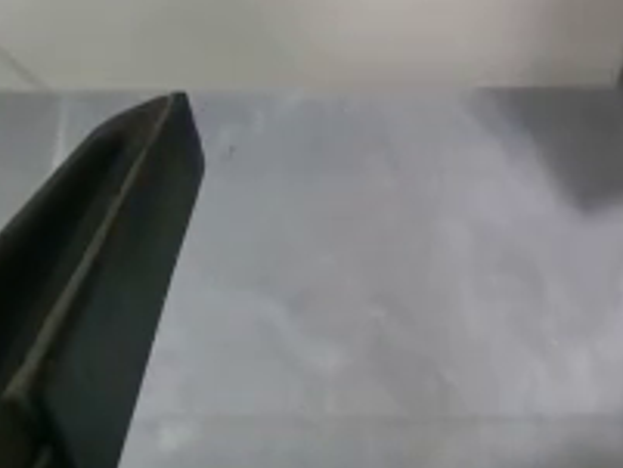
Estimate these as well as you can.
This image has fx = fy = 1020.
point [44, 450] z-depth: 3.6 in
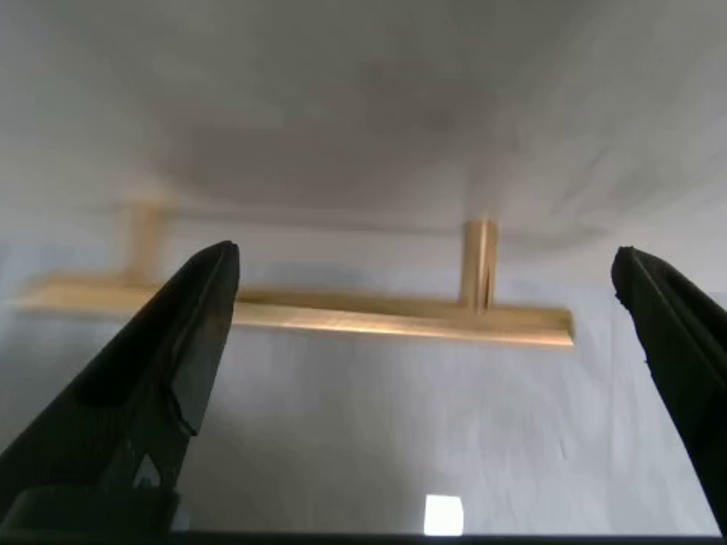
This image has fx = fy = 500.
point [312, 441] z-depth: 20.9 in
